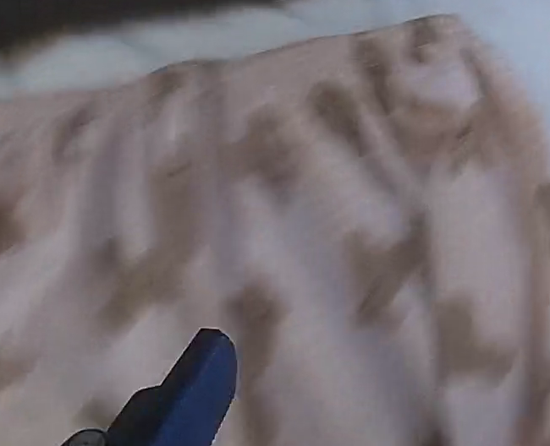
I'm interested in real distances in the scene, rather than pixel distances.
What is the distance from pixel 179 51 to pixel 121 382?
15.3 cm

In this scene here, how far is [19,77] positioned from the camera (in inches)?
9.71

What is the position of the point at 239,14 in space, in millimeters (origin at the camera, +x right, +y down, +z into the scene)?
(-22, -102, 246)

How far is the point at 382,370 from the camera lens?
18.7cm

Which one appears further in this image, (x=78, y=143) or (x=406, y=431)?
(x=78, y=143)

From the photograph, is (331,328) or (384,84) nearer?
(331,328)

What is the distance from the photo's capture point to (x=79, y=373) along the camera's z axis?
0.204m

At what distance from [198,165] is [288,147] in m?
0.038

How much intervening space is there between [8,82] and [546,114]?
27.6cm

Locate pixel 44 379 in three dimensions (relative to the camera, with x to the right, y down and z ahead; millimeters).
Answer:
(-103, 67, 204)

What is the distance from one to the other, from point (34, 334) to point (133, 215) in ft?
0.230

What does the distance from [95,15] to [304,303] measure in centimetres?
17.5

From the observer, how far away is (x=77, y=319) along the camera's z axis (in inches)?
8.21

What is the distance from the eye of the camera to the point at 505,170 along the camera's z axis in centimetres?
20.1

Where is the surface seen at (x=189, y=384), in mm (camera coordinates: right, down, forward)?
(-17, 30, 95)

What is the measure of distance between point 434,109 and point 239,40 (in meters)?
0.101

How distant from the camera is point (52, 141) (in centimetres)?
22.5

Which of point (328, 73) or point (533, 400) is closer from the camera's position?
point (533, 400)

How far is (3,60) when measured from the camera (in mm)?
248

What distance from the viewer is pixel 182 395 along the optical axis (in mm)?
92

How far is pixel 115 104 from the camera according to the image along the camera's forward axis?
229 mm
